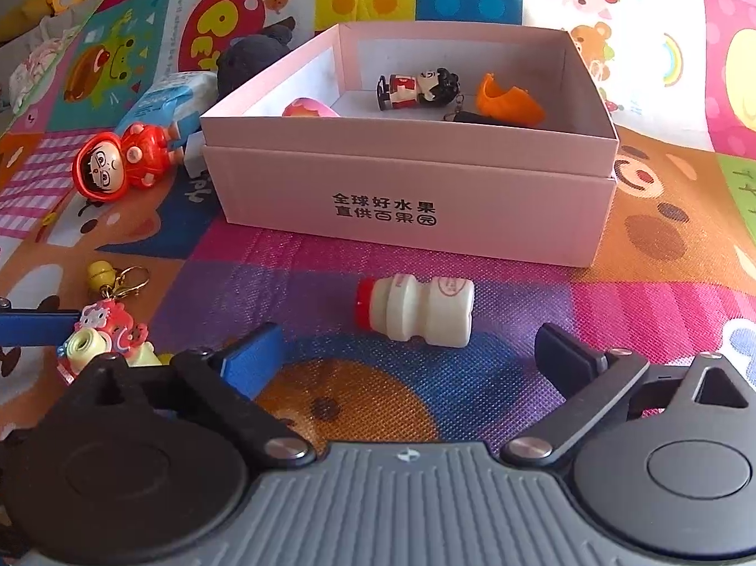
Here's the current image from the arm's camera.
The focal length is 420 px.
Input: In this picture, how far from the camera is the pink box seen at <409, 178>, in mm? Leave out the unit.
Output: 175
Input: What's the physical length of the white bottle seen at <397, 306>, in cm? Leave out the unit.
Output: 4.4
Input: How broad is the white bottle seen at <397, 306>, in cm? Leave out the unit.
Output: 2.2
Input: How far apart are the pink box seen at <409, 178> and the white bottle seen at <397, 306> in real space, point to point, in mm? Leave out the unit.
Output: 57
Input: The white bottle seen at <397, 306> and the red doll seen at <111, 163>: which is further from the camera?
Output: red doll
